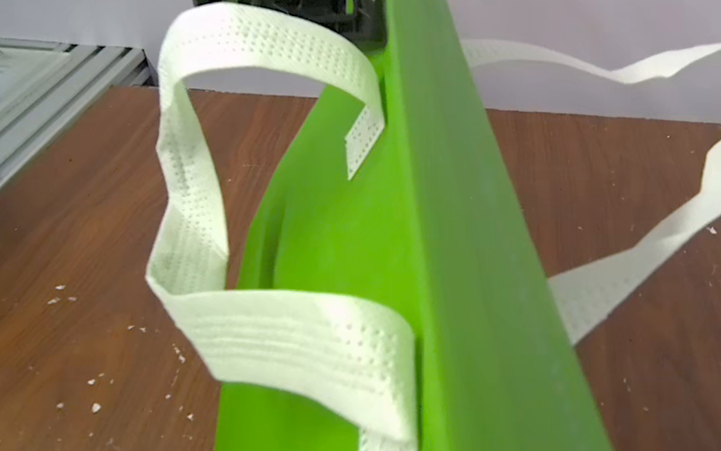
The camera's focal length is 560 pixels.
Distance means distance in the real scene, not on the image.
Input: Can you measure point (108, 204) to point (29, 170)? No need to be exact.
Output: 10 centimetres
Input: Distance from camera to point (667, 361) minus distance to point (387, 444): what is it? No need to be exact.
Output: 23 centimetres
Input: Please determine how far apart point (387, 444) and point (20, 370) are. No need to be exact.
Output: 36 centimetres
Input: With point (20, 370) as zero, what's the depth of point (108, 204)? No need to be exact.
Output: 12 centimetres
Input: quick check: point (191, 433) or point (29, 170) closer to cam?
Output: Point (191, 433)
Input: What's the camera depth reading for point (131, 309)? No need to be exact.
Output: 42 centimetres
